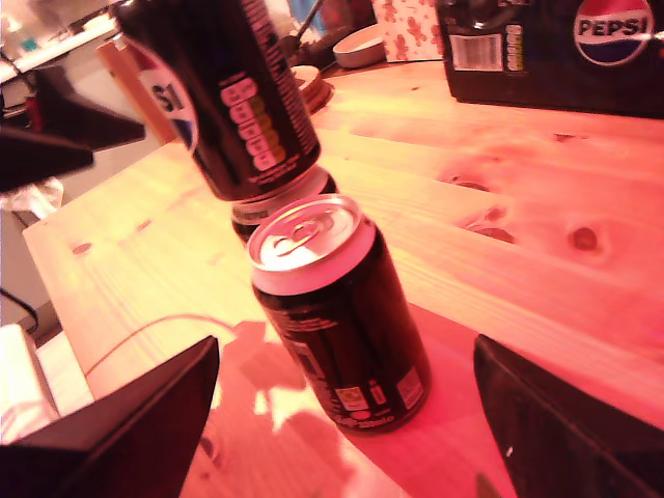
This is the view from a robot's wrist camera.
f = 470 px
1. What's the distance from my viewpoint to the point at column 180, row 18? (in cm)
The distance from the camera to the point at column 180, row 18 is 19 cm.
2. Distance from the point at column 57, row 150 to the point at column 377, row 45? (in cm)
The point at column 377, row 45 and the point at column 57, row 150 sit about 58 cm from each other.
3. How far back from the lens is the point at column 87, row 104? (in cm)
In this image, the depth of the point at column 87, row 104 is roughly 30 cm.
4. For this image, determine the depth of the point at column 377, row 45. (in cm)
Measured from the camera, the point at column 377, row 45 is 72 cm away.
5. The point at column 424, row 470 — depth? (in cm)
The camera is separated from the point at column 424, row 470 by 22 cm.
